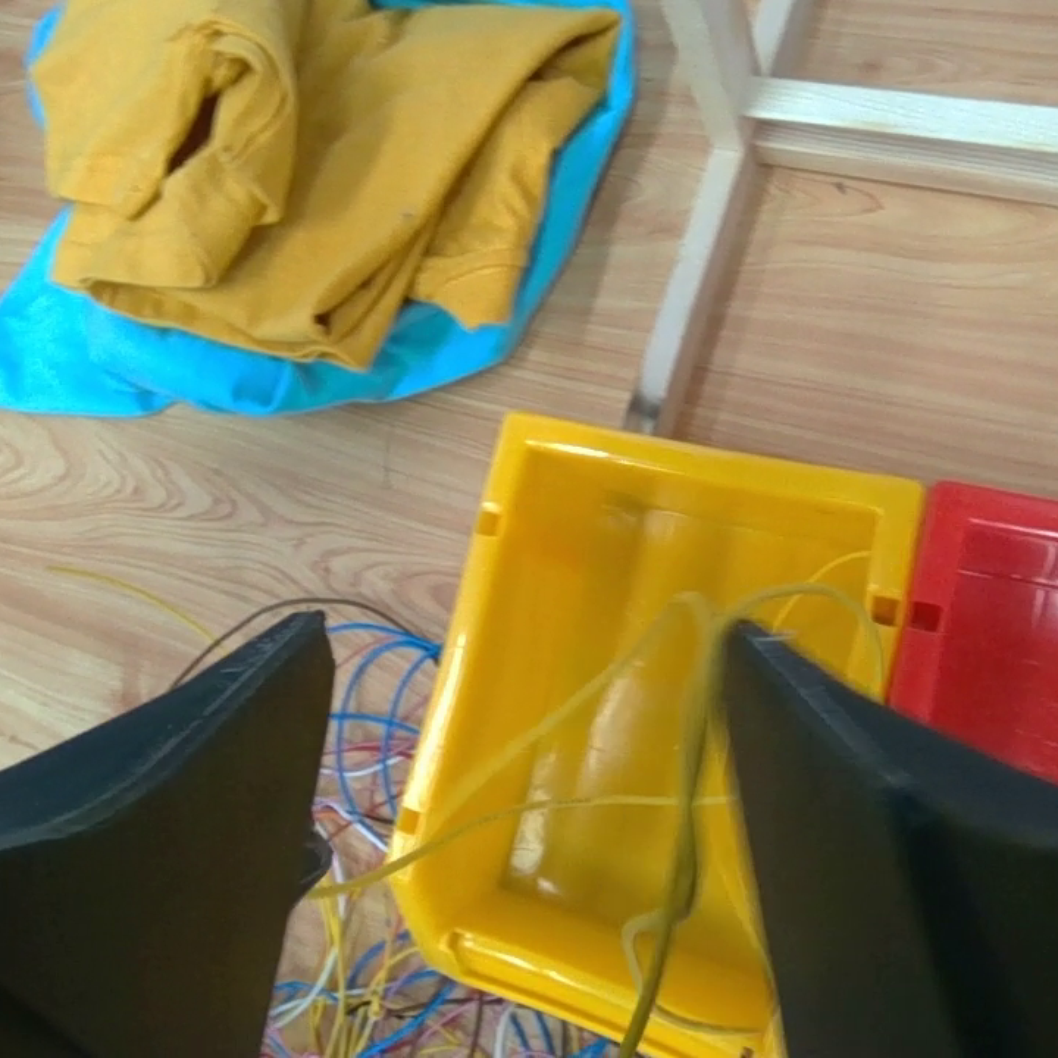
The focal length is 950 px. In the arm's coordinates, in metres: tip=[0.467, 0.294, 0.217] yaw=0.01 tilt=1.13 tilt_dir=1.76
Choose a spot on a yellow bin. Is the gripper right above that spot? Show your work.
Yellow bin: at (632, 519)
Where the gripper would land: (723, 686)
Error right in the picture ≈ -0.027 m
Error up in the picture ≈ 0.059 m
Picture right, in the arm's axes = (cos(yaw), sin(yaw)) = (cos(0.01), sin(0.01)) = (1.000, 0.010)
Picture up, in the arm's axes = (-sin(yaw), cos(yaw)) = (-0.010, 1.000)
Move = error right × picture right + error up × picture up = -0.027 × (1.000, 0.010) + 0.059 × (-0.010, 1.000) = (-0.028, 0.059) m
Goal = tip + move = (0.467, 0.294) + (-0.028, 0.059) = (0.439, 0.353) m
Distance to move = √((-0.028)² + 0.059²) = 0.065 m
Lined up (within 0.02 m)? 0.065 ≥ 0.02, so no
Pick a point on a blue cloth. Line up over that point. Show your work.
Blue cloth: at (58, 357)
Where the gripper would land: (723, 686)
Error right in the picture ≈ -0.303 m
Error up in the picture ≈ 0.159 m
Picture right, in the arm's axes = (cos(yaw), sin(yaw)) = (cos(0.01), sin(0.01)) = (1.000, 0.010)
Picture up, in the arm's axes = (-sin(yaw), cos(yaw)) = (-0.010, 1.000)
Move = error right × picture right + error up × picture up = -0.303 × (1.000, 0.010) + 0.159 × (-0.010, 1.000) = (-0.305, 0.156) m
Goal = tip + move = (0.467, 0.294) + (-0.305, 0.156) = (0.162, 0.450) m
Distance to move = √((-0.305)² + 0.156²) = 0.343 m
Lined up before moving (within 0.02 m)? 0.343 ≥ 0.02, so no
